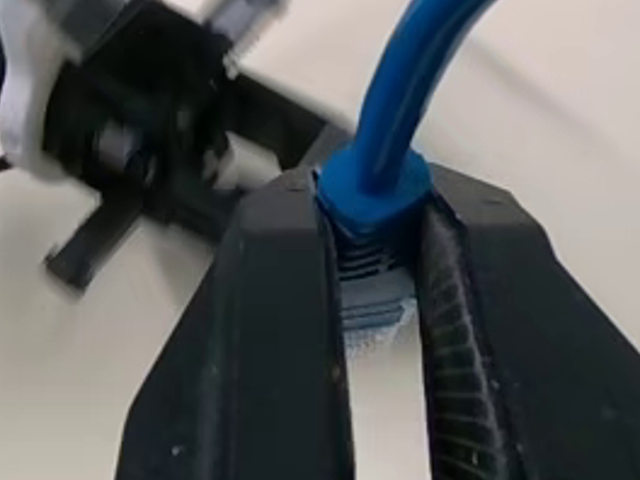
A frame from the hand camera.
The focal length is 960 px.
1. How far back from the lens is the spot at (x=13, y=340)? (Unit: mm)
335 mm.
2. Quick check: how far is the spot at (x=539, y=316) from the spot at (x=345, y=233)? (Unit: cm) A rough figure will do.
Around 2 cm, point to point.
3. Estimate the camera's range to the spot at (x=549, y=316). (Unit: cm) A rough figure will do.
Roughly 7 cm from the viewpoint.
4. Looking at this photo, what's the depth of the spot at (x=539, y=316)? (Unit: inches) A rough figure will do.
Its depth is about 3 in.
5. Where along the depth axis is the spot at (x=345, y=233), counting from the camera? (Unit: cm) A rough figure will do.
Looks like 9 cm.
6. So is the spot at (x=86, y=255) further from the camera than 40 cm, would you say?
Nope
